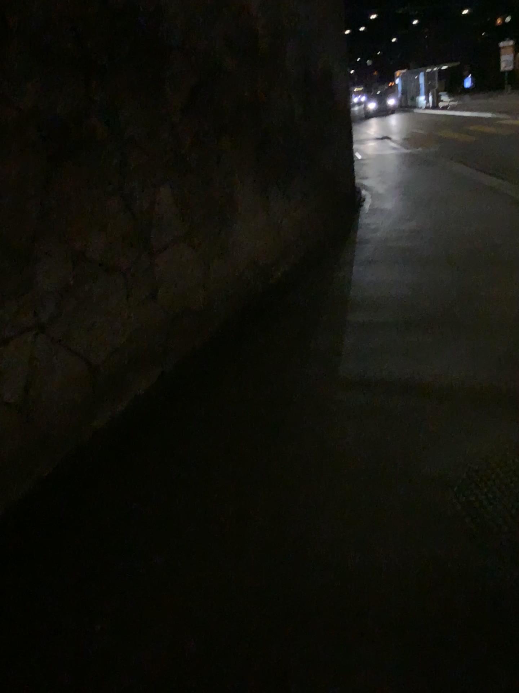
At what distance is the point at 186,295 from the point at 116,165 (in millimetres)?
988

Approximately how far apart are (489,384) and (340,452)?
97 centimetres

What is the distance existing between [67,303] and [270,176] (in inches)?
107

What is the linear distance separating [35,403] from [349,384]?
1.61 m

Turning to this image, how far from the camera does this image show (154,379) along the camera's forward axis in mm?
3436

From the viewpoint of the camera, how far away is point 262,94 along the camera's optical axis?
4.66m

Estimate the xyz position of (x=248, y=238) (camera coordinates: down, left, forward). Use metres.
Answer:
(-0.81, 0.08, 4.61)

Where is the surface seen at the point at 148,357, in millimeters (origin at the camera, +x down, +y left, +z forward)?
(108, 642, 3369)

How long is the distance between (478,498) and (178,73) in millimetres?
2933

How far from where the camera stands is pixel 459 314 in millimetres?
3926

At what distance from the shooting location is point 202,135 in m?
3.90

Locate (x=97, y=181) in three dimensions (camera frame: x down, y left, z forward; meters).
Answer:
(-0.79, 0.81, 2.89)

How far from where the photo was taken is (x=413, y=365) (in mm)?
3281

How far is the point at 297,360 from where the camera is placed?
11.6 ft

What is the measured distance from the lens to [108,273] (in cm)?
301

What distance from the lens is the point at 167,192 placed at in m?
3.48

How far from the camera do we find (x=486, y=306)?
4.02 meters

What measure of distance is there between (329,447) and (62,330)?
135 cm
